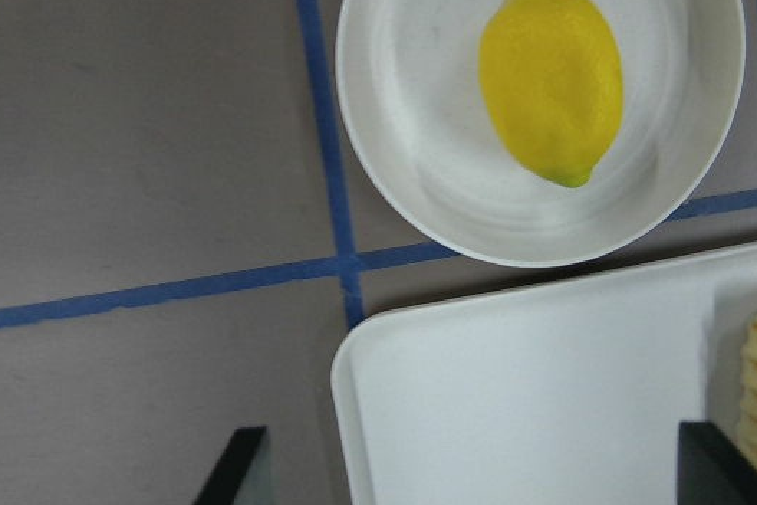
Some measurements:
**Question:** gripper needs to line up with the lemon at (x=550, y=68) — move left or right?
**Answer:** right

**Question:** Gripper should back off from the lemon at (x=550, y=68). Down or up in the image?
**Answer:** down

